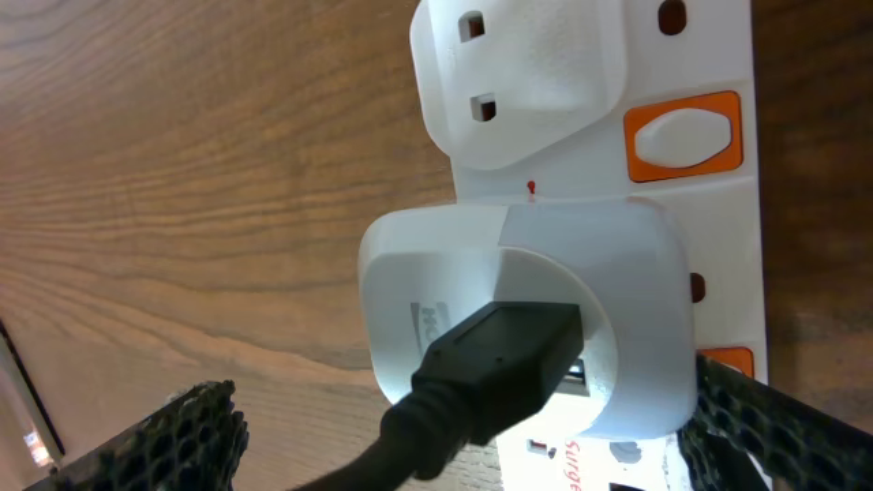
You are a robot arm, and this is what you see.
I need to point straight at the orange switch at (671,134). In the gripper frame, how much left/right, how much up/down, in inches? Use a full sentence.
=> To line the gripper up with the orange switch at (671,134) in its own frame, it should move 1.9in to the right and 2.1in up.
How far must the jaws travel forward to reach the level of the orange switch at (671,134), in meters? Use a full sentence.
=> Depth-wise, along the approach, the orange switch at (671,134) lies in front of the fingers by 0.017m.
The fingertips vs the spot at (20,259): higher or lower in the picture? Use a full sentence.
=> The fingertips are lower in the picture.
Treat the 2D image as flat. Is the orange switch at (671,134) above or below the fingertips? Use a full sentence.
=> In the 2D image, the orange switch at (671,134) is above the fingertips.
